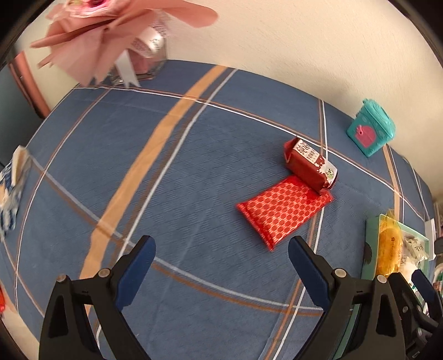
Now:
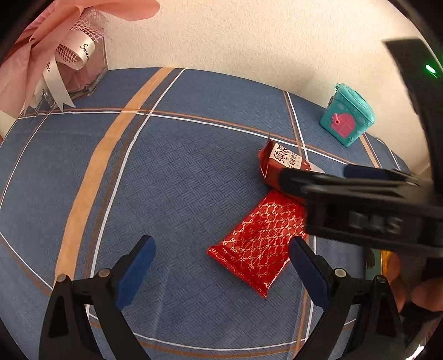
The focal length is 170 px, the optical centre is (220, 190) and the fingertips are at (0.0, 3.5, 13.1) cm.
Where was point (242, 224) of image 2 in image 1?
[264, 193]
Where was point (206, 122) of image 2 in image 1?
[250, 117]
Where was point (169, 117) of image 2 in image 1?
[221, 108]
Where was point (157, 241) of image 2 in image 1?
[201, 193]
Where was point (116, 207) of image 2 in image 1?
[174, 165]
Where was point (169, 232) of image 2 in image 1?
[211, 188]
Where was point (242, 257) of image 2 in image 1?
[260, 215]
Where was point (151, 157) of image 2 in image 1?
[205, 135]
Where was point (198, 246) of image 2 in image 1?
[231, 202]
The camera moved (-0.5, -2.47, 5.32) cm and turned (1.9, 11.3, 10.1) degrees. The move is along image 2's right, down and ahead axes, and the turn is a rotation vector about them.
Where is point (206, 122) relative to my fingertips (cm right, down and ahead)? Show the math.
Same point in image 1: (250, 117)
Lens distortion: small
Corrected for the turn = (250, 117) rotated by (-1.9, -11.3, -10.1) degrees = (204, 123)
Disparity in x = 204 - 206 = -2 px, too small to triangulate
Depth by eye ≈ 19.0 cm
Right of the camera ≈ -1.7 cm
Down from the camera ≈ -8.0 cm
Offset = (right, down, depth) - fingertips = (-1.7, -8.0, 19.0) - (0.0, 3.5, 13.1) = (-1.7, -11.5, 5.9) cm
Would closing now pinch that exact spot? no
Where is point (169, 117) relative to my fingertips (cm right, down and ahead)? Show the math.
Same point in image 1: (221, 108)
Lens distortion: too large to triangulate
Depth by eye ≈ 18.6 cm
Right of the camera ≈ -6.2 cm
Down from the camera ≈ -8.8 cm
Offset = (right, down, depth) - fingertips = (-6.2, -8.8, 18.6) - (0.0, 3.5, 13.1) = (-6.2, -12.3, 5.5) cm
Would closing now pinch that exact spot? no
